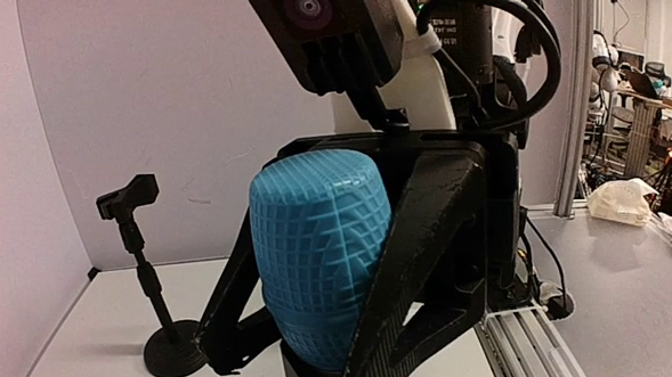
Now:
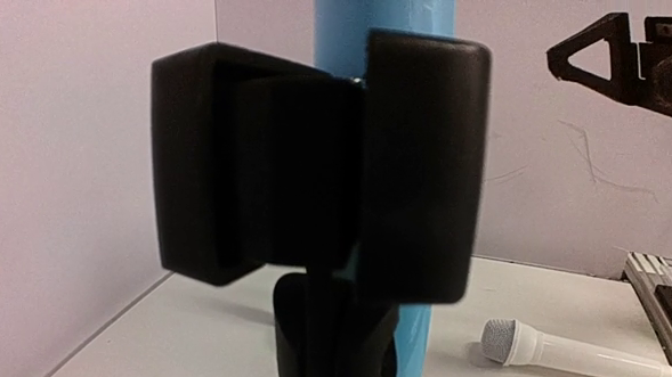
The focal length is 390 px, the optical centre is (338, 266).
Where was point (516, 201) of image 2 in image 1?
hidden
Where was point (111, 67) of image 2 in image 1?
out of view
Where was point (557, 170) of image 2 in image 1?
hidden
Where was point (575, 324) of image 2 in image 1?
hidden
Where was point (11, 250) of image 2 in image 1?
out of view
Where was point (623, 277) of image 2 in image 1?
hidden
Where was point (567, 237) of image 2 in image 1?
hidden
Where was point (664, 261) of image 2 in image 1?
hidden
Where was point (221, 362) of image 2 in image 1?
out of view
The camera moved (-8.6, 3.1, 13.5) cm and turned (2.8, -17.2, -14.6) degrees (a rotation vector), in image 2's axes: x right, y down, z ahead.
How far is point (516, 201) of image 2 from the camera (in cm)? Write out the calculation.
Match in image 1: hidden, so can't triangulate
Depth ≈ 57.1 cm
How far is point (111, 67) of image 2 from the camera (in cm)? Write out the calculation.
Match in image 1: out of view, so can't triangulate
Depth ≈ 41.0 cm
